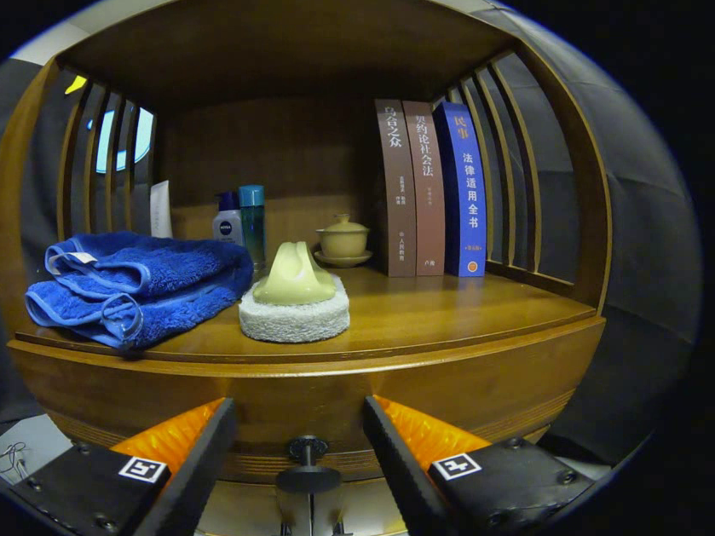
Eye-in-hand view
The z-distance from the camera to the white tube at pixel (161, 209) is 0.33 m.
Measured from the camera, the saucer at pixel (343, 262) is 0.39 m away.
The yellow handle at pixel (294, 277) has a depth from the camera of 0.17 m.
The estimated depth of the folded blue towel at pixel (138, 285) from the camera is 0.14 m.
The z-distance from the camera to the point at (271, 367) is 0.13 m.
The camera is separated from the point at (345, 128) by 0.45 m.
